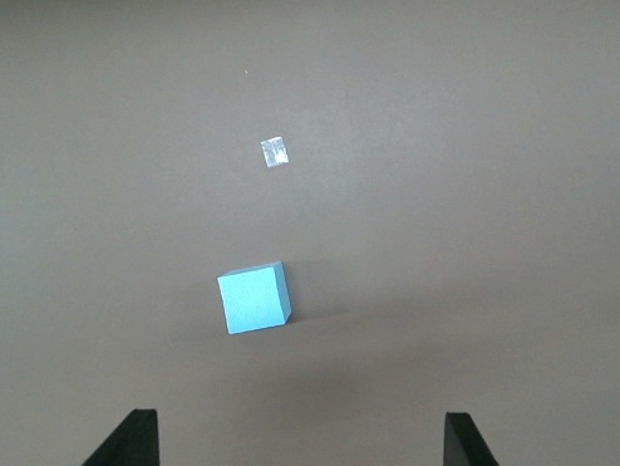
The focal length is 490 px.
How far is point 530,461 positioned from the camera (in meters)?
0.551

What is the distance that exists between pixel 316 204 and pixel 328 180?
0.096ft

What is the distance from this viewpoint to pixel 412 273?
54.4 cm

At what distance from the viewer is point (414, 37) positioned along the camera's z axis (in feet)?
1.710

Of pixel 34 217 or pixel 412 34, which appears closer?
pixel 412 34

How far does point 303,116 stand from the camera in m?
0.536

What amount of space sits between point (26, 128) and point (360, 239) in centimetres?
39.2

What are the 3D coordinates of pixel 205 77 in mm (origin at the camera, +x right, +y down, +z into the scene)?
(-114, -170, 538)

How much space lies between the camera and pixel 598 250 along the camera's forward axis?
529mm

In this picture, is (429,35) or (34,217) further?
(34,217)

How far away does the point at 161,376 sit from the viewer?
0.569 meters

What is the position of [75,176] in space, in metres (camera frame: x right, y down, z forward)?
(-0.262, -0.063, 0.557)

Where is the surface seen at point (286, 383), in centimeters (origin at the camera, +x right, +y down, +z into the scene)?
(-2.6, 17.4, 56.2)

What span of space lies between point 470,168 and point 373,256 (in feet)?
0.474

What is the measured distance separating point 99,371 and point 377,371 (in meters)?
0.322

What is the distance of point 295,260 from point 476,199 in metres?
0.213

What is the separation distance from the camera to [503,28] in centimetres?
51.5

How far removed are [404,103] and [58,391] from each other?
0.516 meters

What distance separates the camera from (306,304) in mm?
554

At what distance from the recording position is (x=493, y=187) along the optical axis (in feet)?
1.737
